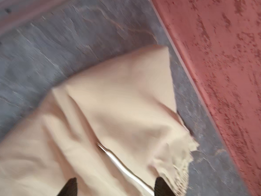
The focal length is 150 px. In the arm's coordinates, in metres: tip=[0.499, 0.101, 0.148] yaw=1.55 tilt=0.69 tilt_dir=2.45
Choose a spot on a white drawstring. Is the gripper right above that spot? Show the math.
White drawstring: at (123, 171)
Going straight down, the gripper lands at: (76, 149)
Error right in the image ~ 0.065 m
Error up in the image ~ -0.036 m
Image right, in the arm's axes = (cos(yaw), sin(yaw)) = (cos(1.55), sin(1.55)) = (0.021, 1.000)
Image up, in the arm's axes = (-sin(yaw), cos(yaw)) = (-1.000, 0.021)
Move = error right * image right + error up * image up = 0.065 * (0.021, 1.000) + (-0.036) * (-1.000, 0.021) = (0.037, 0.064) m
New position = tip + move = (0.499, 0.101) + (0.037, 0.064) = (0.536, 0.165) m
Length of the move = sqrt(0.037**2 + 0.064**2) = 0.074 m
Lined up (within 0.02 m)? 0.074 >= 0.02, so no
